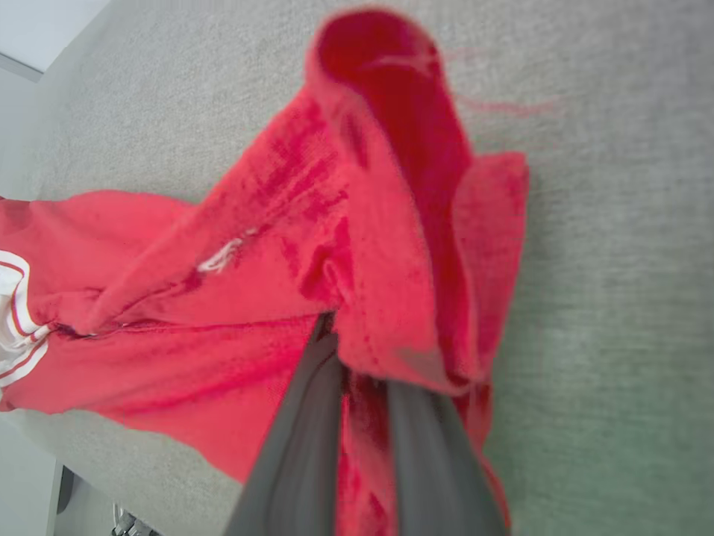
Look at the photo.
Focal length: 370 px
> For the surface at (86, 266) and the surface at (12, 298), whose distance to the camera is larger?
the surface at (12, 298)
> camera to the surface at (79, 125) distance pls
about 304 mm
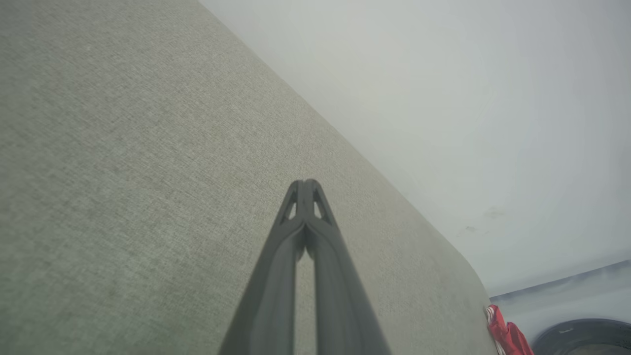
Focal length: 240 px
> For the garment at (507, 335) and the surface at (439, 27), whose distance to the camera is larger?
the surface at (439, 27)
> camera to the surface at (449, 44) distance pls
about 524 mm
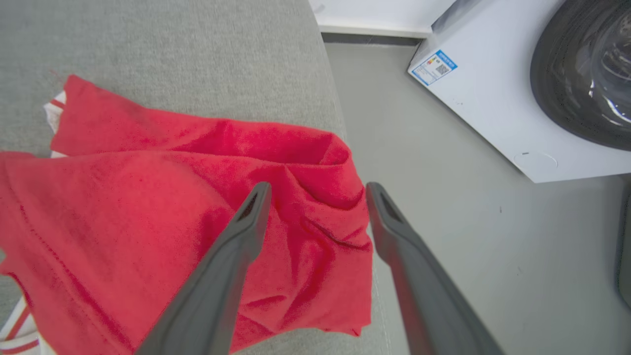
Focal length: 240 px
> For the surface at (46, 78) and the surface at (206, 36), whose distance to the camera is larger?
the surface at (206, 36)
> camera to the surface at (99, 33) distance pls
about 178 mm
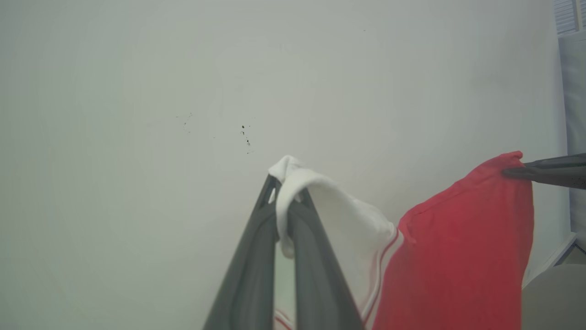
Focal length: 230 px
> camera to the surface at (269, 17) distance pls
about 402 mm
